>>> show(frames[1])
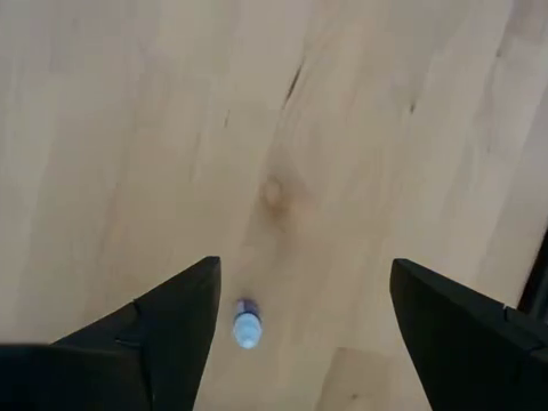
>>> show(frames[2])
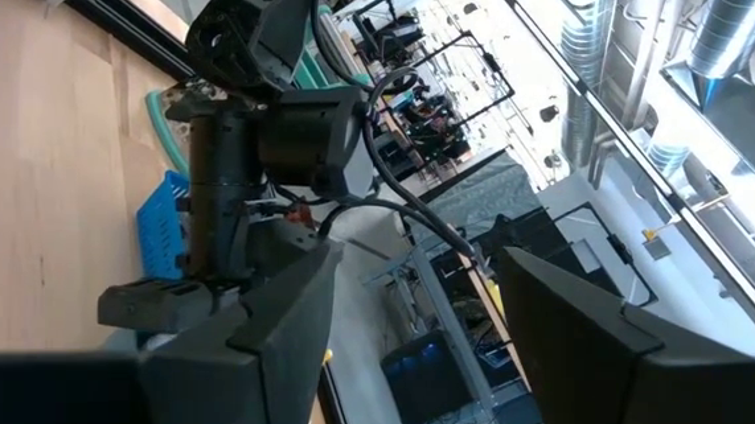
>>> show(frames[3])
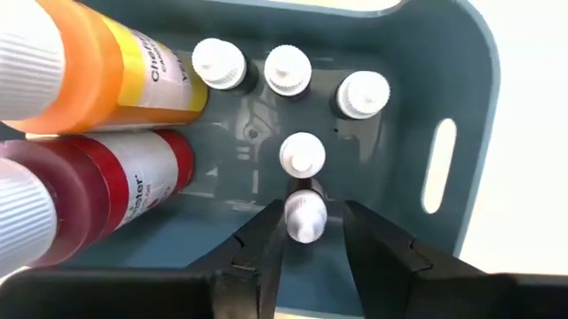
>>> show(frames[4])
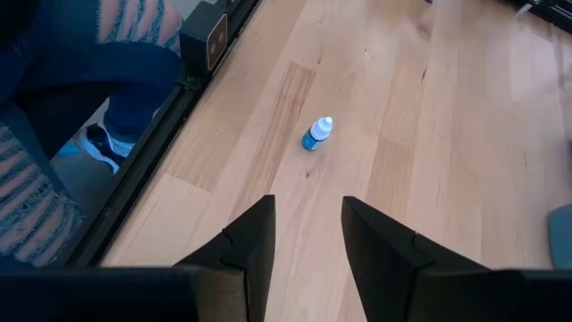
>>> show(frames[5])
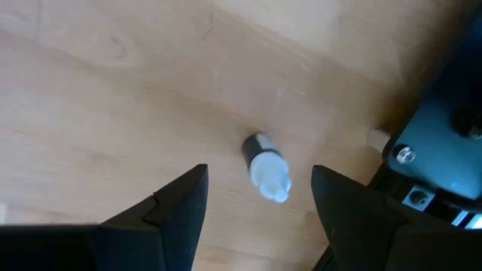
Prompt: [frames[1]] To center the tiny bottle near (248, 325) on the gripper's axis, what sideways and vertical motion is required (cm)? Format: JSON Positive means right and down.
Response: {"right_cm": -2.5, "down_cm": 10.0}

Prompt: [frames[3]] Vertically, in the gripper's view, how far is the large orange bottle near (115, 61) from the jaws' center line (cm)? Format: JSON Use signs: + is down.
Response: {"down_cm": -5.5}

